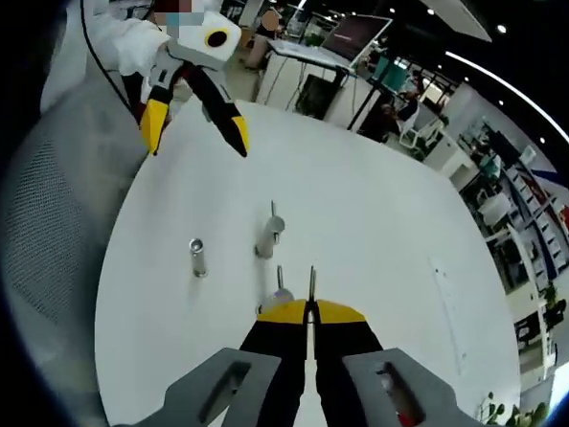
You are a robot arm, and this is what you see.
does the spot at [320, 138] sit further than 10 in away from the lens yes
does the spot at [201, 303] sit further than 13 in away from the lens no
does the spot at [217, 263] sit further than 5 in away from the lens yes
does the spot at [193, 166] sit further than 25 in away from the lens no
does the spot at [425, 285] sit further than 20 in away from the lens no
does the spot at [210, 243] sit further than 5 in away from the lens yes
